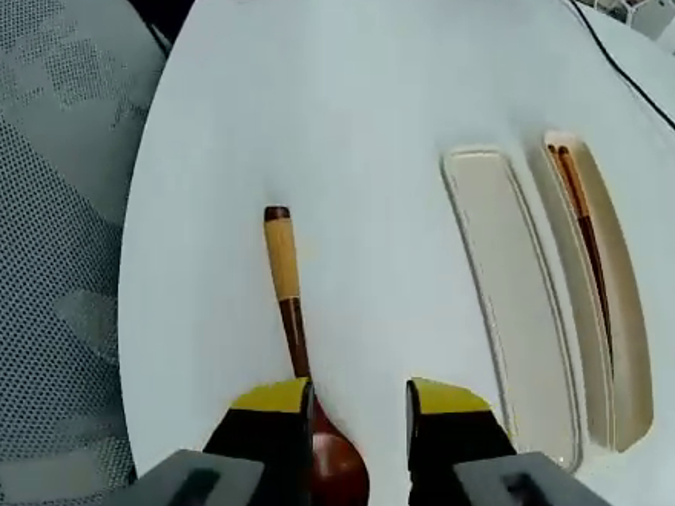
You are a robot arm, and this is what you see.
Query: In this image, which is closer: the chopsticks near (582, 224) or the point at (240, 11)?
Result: The chopsticks near (582, 224).
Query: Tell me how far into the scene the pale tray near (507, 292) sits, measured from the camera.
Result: About 17.8 cm.
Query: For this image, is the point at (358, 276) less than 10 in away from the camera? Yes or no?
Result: Yes.
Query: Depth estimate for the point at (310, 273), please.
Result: About 17.9 cm.
